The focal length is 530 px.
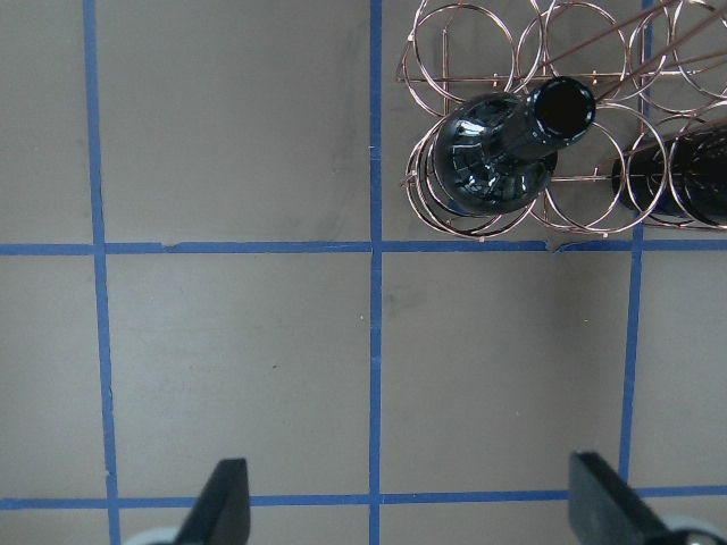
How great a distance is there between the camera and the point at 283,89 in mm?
450

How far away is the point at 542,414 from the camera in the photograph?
0.490m

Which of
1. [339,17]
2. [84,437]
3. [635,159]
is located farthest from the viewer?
[84,437]

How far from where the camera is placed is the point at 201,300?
0.469 meters

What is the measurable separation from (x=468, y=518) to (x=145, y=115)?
470 millimetres

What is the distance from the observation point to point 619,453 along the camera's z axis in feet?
1.631

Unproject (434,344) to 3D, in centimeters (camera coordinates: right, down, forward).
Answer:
(5.9, 6.9, 48.0)

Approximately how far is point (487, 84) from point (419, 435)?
32.2 cm

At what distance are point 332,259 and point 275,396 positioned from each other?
0.137m

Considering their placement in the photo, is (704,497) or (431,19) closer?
(431,19)

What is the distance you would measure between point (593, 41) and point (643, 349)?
28.0cm

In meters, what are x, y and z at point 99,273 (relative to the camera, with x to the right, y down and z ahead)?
(-0.239, 0.003, 0.463)

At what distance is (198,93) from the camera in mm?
448

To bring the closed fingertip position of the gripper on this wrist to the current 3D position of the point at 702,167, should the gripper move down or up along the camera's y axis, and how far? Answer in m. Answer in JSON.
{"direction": "up", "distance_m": 0.125}

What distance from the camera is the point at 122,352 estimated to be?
0.472 meters

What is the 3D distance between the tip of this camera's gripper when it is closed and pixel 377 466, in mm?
354

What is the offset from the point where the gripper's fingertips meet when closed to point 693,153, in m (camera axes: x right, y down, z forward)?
(0.201, -0.136, 0.183)

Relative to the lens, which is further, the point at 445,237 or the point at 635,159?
the point at 445,237

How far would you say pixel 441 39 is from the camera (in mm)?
450

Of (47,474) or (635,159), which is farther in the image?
(47,474)

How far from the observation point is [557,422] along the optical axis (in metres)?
0.492

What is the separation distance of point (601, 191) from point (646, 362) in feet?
0.545

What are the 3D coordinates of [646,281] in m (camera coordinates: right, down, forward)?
(0.253, 0.011, 0.479)

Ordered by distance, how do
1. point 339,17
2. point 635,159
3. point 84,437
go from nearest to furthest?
point 635,159 < point 339,17 < point 84,437

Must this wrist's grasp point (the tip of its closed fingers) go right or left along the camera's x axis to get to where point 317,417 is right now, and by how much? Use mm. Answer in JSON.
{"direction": "left", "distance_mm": 60}

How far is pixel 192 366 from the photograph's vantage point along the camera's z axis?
47.5 centimetres

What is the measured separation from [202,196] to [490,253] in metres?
0.259
